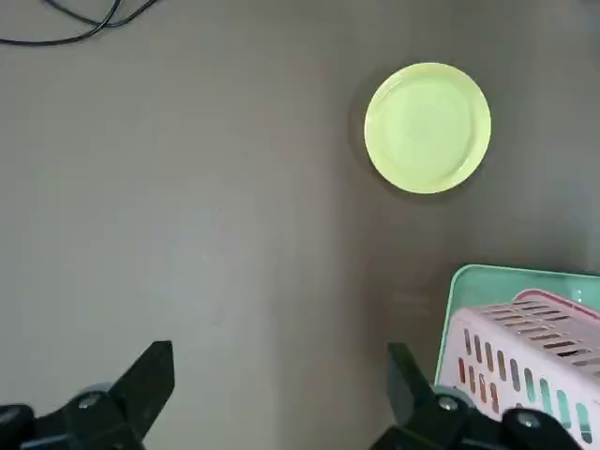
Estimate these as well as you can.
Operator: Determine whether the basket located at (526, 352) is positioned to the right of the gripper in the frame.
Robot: yes
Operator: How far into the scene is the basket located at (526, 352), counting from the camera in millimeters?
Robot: 316
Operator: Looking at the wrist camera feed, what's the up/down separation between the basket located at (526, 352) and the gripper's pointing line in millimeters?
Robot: down by 76
